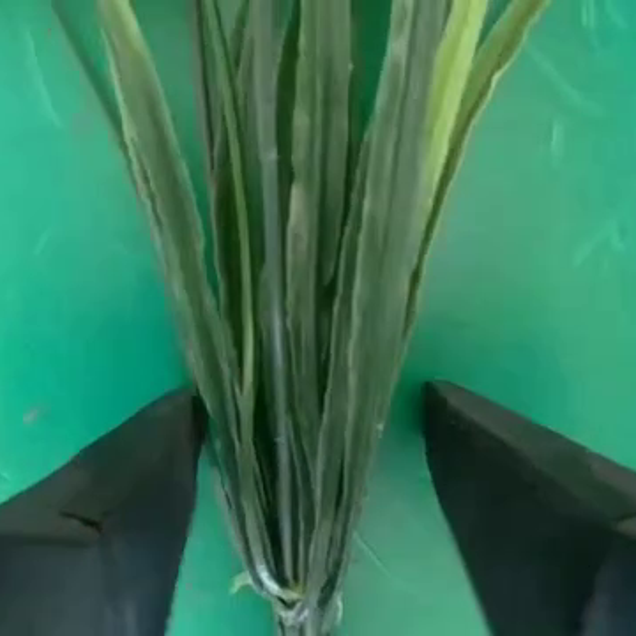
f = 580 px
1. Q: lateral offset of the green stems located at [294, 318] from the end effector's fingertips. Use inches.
left 0.1
